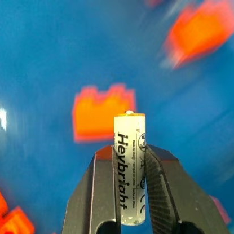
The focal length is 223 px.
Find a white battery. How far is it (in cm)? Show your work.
Position in the image: (129, 169)
Edges: (129, 111), (132, 225)
Apparent span = sqrt((132 - 129)^2 + (225 - 111)^2) = 114 px
Actual span: about 5.1 cm
Depth = focal length * actual span / apparent span = 223 * 5.1 / 114 = 10.0 cm
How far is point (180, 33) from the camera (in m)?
0.154
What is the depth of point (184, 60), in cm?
15.4
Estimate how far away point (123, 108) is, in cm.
14.7
